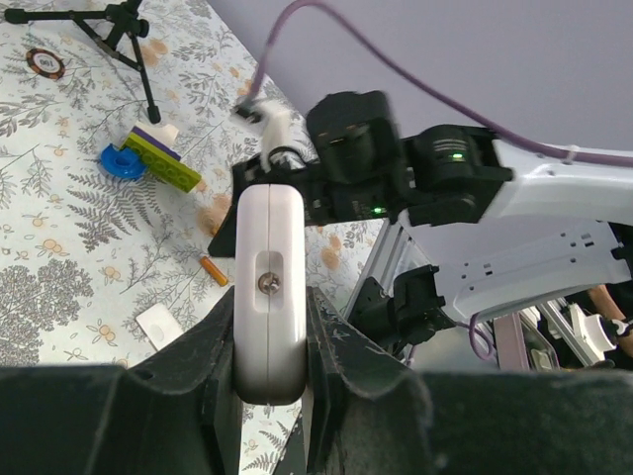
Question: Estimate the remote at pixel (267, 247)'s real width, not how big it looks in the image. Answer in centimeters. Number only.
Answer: 1.6

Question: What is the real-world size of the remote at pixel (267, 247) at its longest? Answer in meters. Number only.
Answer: 0.052

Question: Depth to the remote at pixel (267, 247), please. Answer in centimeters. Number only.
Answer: 10.1

